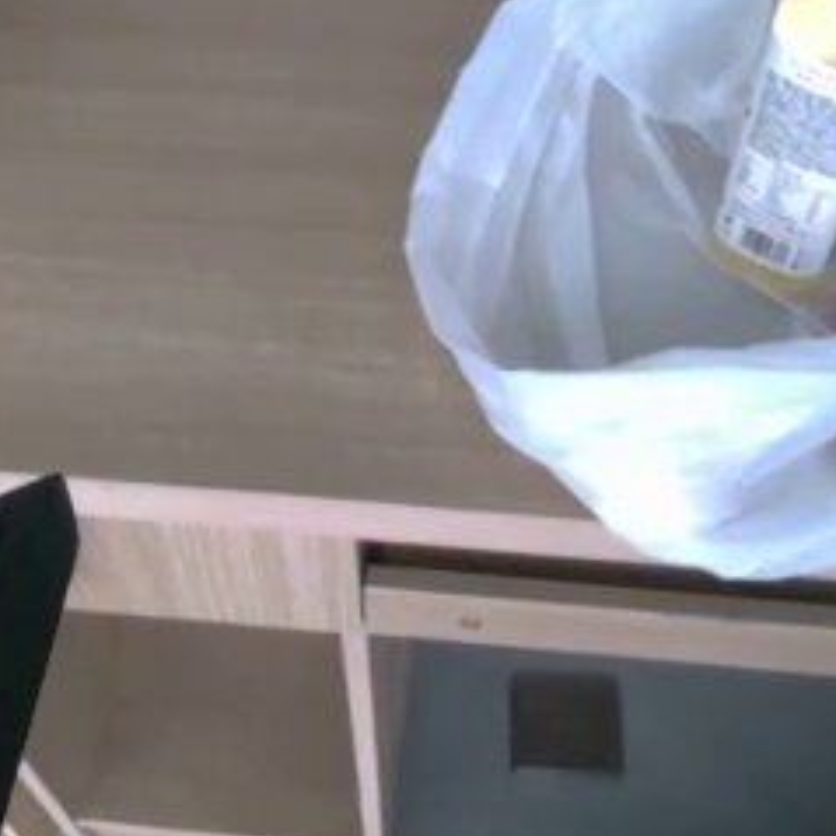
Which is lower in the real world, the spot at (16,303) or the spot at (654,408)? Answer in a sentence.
It's the spot at (16,303).
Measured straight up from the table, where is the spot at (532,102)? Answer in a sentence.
It's 0.04 m up.
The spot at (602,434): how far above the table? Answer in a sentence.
It's 0.06 m up.
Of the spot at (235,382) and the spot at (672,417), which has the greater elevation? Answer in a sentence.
It's the spot at (672,417).
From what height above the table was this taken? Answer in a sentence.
It's 0.39 m up.
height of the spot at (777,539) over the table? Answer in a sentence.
Its height is 0.03 m.
